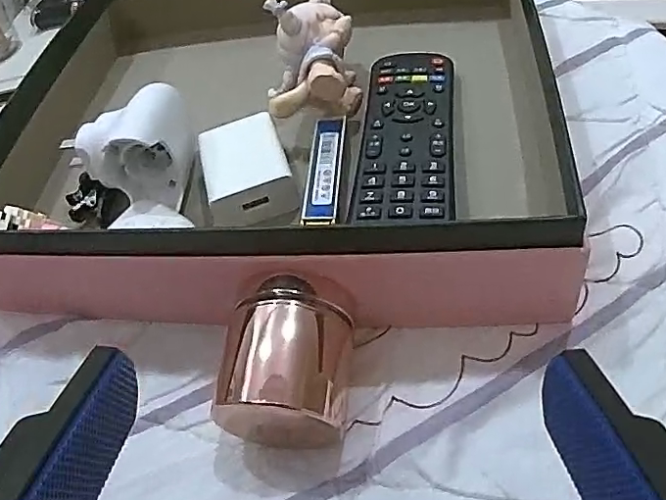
distance camera the black remote at column 404, row 178
10.1 in.
how long is the rose-gold cylinder at column 290, row 342
2.4 in.
Looking at this photo, what's the depth of the rose-gold cylinder at column 290, row 342?
7.8 in.
